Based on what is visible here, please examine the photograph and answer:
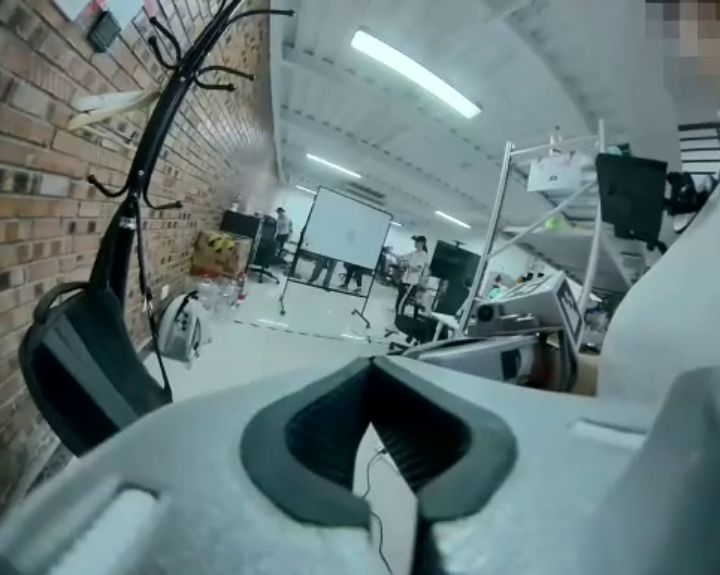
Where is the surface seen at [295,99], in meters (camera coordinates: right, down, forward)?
(-0.974, -2.636, 2.484)

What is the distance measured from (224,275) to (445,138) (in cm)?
304.6

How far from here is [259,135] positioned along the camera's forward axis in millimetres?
2159

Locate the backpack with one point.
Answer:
(81, 368)

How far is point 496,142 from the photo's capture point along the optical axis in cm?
213.0

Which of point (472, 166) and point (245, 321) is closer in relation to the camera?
point (245, 321)

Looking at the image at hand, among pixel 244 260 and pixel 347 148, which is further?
pixel 347 148

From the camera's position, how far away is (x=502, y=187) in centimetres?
108.1

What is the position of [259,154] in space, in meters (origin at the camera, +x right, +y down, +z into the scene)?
(-1.374, -1.726, 2.546)

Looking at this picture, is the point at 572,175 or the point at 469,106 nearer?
the point at 572,175

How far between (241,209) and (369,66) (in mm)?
2275

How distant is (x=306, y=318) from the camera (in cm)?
288.4

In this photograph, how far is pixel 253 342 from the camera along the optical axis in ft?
6.433

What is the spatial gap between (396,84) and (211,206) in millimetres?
2208

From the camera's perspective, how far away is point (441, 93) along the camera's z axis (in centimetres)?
128.0

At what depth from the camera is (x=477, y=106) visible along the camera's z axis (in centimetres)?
128.3

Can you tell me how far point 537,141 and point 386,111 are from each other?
1868 millimetres

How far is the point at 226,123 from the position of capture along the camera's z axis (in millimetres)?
1232
